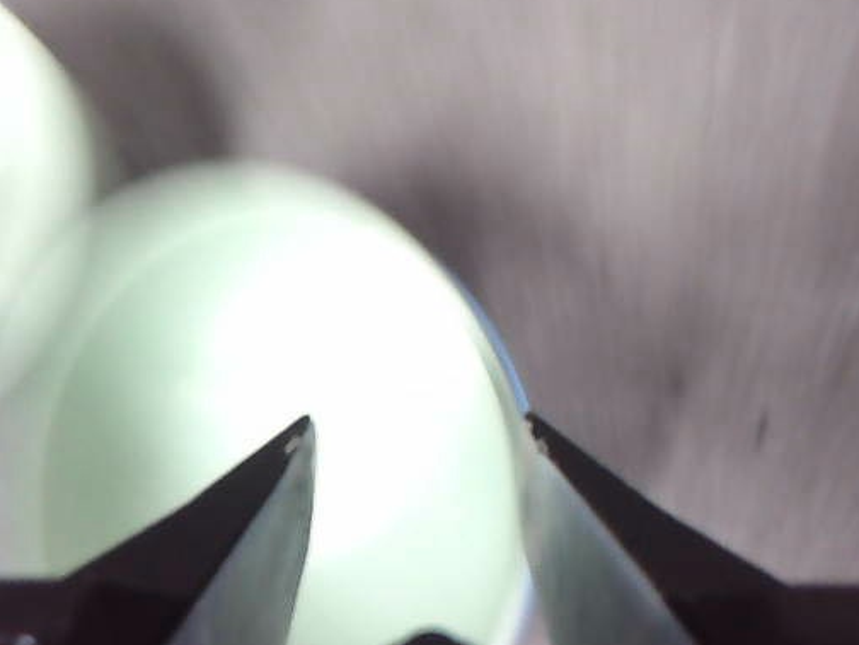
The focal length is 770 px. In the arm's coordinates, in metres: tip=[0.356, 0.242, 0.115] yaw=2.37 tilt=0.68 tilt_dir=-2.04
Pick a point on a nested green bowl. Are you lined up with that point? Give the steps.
Nested green bowl: pixel (254, 374)
Spot straight below the gripper: (484, 457)
Gap right in the image ~ -0.069 m
Gap up in the image ~ 0.024 m
Image right, in the arm's axes = (cos(yaw), sin(yaw)) = (cos(2.37), sin(2.37)) = (-0.717, 0.697)
Image up, in the arm's axes = (-sin(yaw), cos(yaw)) = (-0.697, -0.717)
Move = gap right * image right + gap up * image up = -0.069 * (-0.717, 0.697) + 0.024 * (-0.697, -0.717) = (0.033, -0.065) m
New position = tip + move = (0.356, 0.242) + (0.033, -0.065) = (0.389, 0.177) m
Distance to move = sqrt(0.033**2 + (-0.065)**2) = 0.073 m
Lined up (within 0.02 m)? 0.073 >= 0.02, so no
